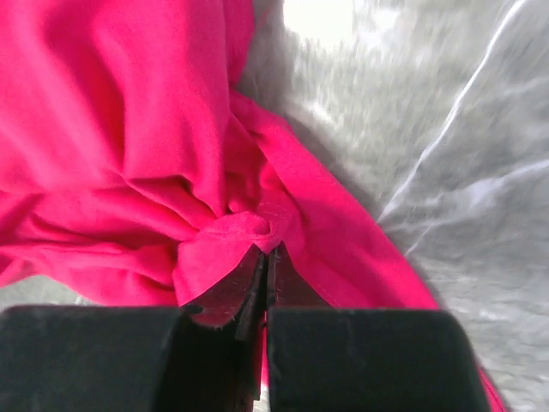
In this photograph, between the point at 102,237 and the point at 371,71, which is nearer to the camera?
the point at 371,71

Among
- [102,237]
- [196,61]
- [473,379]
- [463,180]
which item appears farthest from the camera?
[102,237]

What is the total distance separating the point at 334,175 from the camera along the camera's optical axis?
0.502 ft

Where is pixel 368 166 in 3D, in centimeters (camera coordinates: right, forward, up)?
(3.8, 14.6, 1.7)

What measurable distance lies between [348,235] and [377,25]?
86 millimetres

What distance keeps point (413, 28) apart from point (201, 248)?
12.5cm

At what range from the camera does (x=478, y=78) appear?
11.9 cm

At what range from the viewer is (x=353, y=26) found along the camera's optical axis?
0.13 meters

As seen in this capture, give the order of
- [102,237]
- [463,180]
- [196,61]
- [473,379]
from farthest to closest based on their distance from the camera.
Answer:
[102,237] > [463,180] > [196,61] > [473,379]

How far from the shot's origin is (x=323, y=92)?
0.14 metres

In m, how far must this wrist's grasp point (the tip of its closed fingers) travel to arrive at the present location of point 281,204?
0.02

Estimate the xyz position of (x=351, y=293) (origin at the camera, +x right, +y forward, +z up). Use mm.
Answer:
(33, 160, -42)

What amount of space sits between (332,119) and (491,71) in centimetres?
5.9

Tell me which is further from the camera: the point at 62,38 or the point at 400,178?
the point at 400,178

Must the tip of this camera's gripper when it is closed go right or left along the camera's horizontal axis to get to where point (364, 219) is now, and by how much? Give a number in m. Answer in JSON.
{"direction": "right", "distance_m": 0.042}

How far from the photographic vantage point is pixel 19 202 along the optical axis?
0.19 metres

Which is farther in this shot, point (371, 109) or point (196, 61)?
point (371, 109)

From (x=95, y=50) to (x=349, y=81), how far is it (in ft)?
0.31

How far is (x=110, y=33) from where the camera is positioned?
0.380 feet

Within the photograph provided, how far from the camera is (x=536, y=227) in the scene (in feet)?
0.44

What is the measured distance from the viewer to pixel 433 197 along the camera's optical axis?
142mm

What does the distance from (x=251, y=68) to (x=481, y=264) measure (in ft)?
0.43

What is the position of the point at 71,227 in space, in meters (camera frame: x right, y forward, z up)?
(-0.121, 0.194, -0.014)

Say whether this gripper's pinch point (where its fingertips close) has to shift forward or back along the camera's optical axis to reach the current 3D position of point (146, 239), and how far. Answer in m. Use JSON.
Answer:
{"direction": "forward", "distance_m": 0.035}

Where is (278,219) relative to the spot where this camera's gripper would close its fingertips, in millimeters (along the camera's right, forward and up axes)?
(4, -7, 12)

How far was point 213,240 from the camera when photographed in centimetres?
15.2

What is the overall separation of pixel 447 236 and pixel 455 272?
19 millimetres
